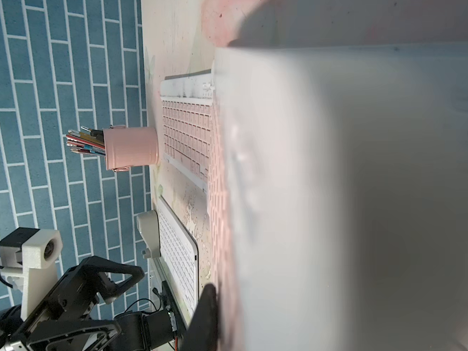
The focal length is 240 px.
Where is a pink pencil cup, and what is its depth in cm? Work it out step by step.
Pixel: (132, 148)
Endpoints: (129, 128), (133, 166)
Apparent size = √((133 − 129)² + (166 − 128)²) = 38 px
True size ≈ 8.3 cm
Distance = focal length × true size ÷ apparent size = 240 × 8.3 ÷ 38 = 52.4 cm
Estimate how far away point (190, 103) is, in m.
0.351
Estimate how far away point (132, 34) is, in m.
0.647
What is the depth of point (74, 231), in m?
0.681
